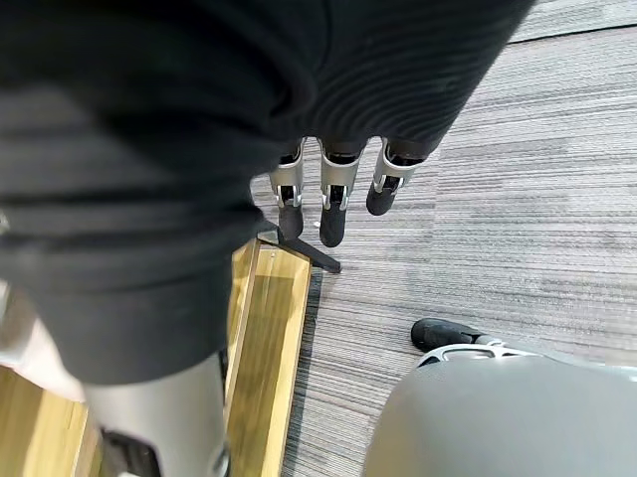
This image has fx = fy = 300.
Between the spot at pixel <20, 249> and the spot at pixel <440, 443>, the one that comes first in depth is the spot at pixel <20, 249>.
Between the spot at pixel <384, 233> and the spot at pixel <624, 436>, the one that comes first in depth is the spot at pixel <624, 436>.
Between the spot at pixel <521, 59> and the spot at pixel <339, 132>, the one that comes first in depth is the spot at pixel <339, 132>.
The spot at pixel <417, 328> sits five hundred forty millimetres from the camera.
The distance from the spot at pixel <339, 132> to the spot at pixel <440, 443> is one hundred thirty-nine millimetres.
The spot at pixel <20, 249> and the spot at pixel <417, 328> sit about five hundred sixty-seven millimetres from each other.
